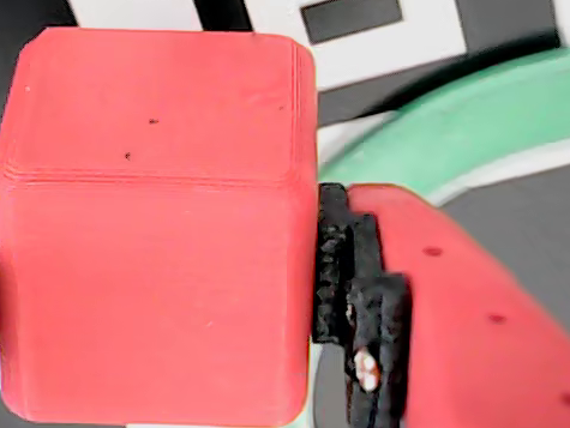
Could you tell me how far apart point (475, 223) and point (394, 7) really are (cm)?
2.7
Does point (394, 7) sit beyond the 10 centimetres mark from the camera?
No.
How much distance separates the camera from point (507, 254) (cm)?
9.3
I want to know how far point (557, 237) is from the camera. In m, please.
0.092
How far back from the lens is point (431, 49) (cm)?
8.2
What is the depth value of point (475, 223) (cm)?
9.1
